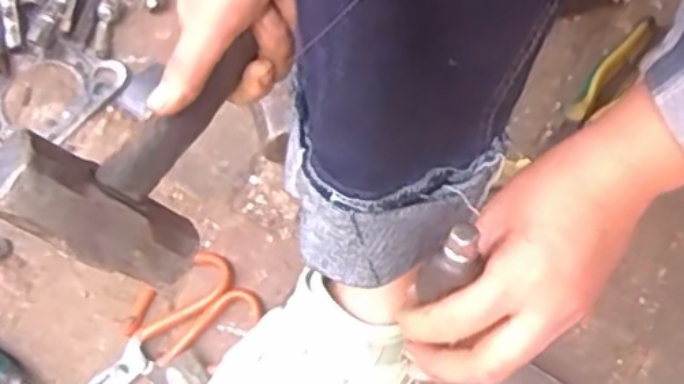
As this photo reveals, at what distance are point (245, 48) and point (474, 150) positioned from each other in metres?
0.130

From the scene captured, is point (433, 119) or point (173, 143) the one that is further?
point (173, 143)

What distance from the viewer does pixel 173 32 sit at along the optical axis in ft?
2.482

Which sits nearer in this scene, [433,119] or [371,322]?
[433,119]

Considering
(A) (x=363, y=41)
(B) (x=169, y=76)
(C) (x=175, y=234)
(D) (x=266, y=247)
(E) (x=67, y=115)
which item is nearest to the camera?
(A) (x=363, y=41)

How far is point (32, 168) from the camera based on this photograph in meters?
0.371

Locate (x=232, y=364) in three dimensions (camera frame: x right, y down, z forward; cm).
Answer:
(-7.1, 11.2, 50.0)

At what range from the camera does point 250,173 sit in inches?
26.76

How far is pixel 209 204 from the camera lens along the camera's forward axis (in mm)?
675

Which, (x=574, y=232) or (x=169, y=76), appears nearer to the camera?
(x=574, y=232)

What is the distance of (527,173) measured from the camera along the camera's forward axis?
36.7 cm

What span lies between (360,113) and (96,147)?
0.466m

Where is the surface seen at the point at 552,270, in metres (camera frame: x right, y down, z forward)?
(0.092, 0.034, 0.331)

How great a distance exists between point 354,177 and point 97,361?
0.386 metres

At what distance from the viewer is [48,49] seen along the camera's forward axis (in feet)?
2.459

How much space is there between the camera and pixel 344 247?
0.358m

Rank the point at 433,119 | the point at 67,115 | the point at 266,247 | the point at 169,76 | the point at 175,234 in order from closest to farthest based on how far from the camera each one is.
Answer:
the point at 433,119 < the point at 169,76 < the point at 175,234 < the point at 266,247 < the point at 67,115

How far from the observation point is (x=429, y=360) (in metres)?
0.366

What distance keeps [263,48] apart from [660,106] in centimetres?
19.4

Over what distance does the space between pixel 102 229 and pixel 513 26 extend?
22.8 cm

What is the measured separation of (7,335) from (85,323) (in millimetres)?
63

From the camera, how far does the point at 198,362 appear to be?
601 mm

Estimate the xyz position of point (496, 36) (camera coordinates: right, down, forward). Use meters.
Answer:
(0.061, -0.061, 0.306)
